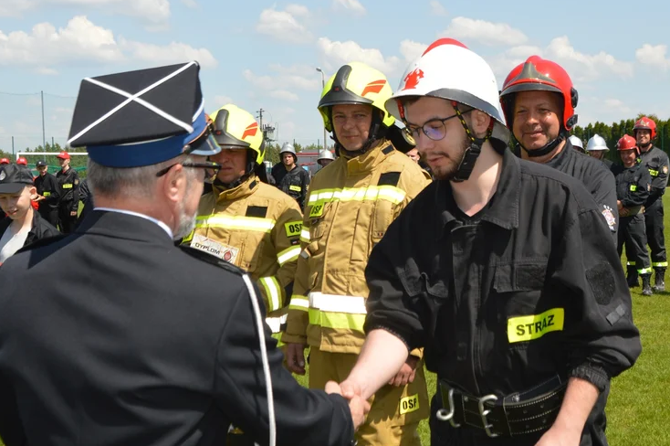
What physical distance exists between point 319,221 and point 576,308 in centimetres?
214

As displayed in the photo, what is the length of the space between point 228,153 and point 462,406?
9.24ft

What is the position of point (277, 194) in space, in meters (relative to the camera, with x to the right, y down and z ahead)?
(-0.36, -0.18, 5.20)

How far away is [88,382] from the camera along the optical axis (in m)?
1.91

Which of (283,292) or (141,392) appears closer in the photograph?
(141,392)

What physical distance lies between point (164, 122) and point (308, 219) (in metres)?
2.72

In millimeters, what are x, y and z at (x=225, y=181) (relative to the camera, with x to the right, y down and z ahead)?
(-677, -258, 5157)

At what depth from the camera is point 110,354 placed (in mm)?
1908

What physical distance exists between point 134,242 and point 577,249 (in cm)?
141

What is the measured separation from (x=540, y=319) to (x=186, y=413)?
125 cm

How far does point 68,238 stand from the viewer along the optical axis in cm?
211

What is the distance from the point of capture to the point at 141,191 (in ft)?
6.77

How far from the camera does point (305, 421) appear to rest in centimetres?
213

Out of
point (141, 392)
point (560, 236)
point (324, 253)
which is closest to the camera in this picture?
point (141, 392)

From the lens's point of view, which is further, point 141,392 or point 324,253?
point 324,253

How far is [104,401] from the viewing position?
1922mm

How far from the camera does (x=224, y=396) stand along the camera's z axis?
199 cm

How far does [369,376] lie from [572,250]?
0.81 m

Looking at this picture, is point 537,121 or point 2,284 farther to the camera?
point 537,121

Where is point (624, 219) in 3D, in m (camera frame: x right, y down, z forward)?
(4.68, -0.05, 13.12)

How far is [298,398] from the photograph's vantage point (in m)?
2.13

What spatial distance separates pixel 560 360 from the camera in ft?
8.95

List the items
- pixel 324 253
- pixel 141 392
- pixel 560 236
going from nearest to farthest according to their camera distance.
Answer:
1. pixel 141 392
2. pixel 560 236
3. pixel 324 253
